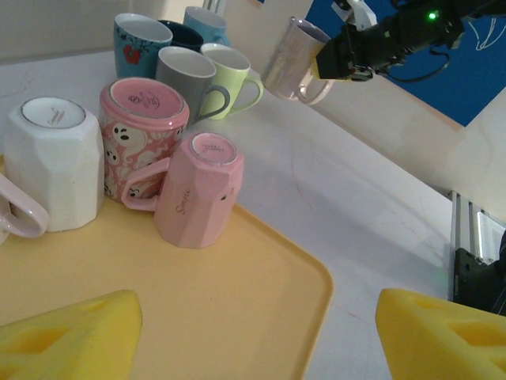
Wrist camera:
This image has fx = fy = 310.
Input: Would the pink faceted mug at pixel (194, 203) make it through a 20 centimetres-wide passage?
Output: Yes
Input: Give the true size of the white mug at pixel (53, 156) along its longest axis. (Unit: centimetres) Number only.
Output: 12.4
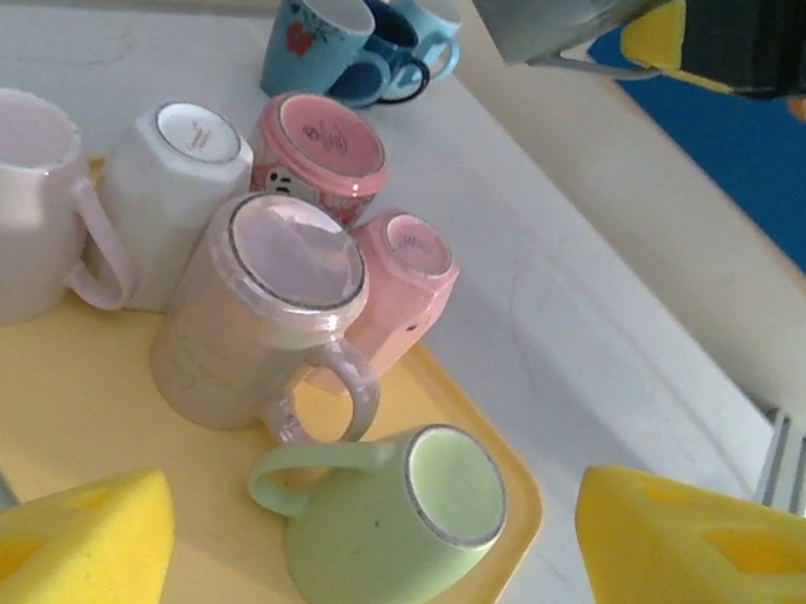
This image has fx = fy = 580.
Input: Would the light green mug make it through a 17 centimetres-wide passage?
Output: Yes
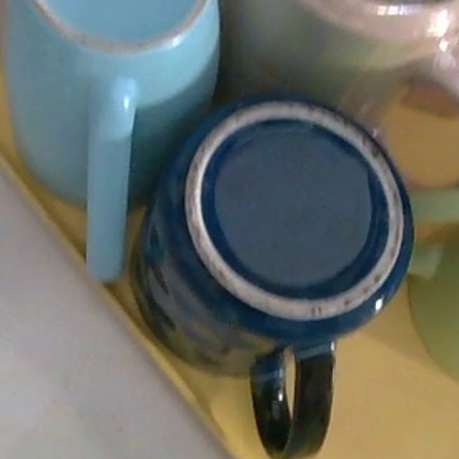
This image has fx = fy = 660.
Input: Would the dark blue mug at pixel (273, 243) make it through a 4 centimetres-wide passage?
Output: No
